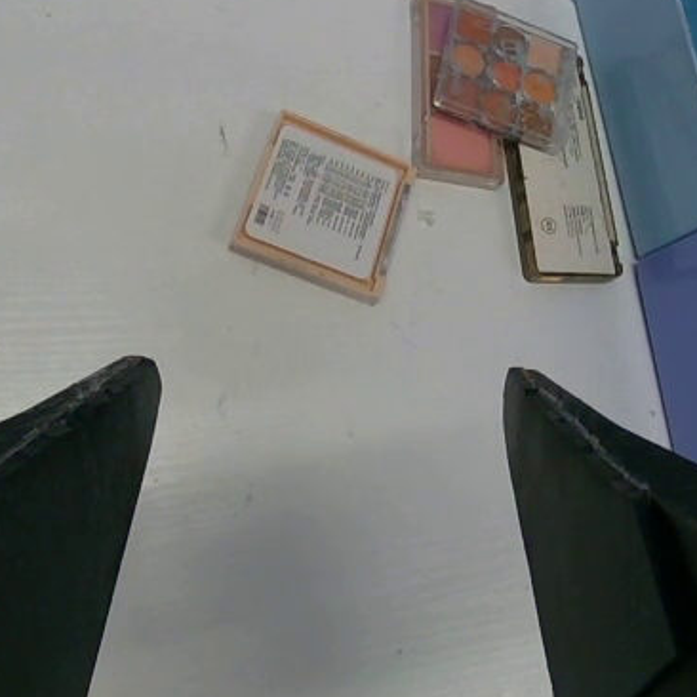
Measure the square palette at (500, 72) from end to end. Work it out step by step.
Real size: about 7.3 cm
Edges: (445, 49), (571, 103)
Size in the image = sqrt((571 - 445)^2 + (103 - 49)^2) = 137 px
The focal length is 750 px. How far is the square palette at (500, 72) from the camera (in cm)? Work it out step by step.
Distance = focal length * real size / size in the image = 750 * 7.3 / 137 = 40.0 cm
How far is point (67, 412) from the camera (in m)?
0.11
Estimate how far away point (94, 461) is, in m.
0.12
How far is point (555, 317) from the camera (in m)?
0.37
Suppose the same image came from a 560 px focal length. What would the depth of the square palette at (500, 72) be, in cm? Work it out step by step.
Distance = focal length * real size / size in the image = 560 * 7.3 / 137 = 29.8 cm
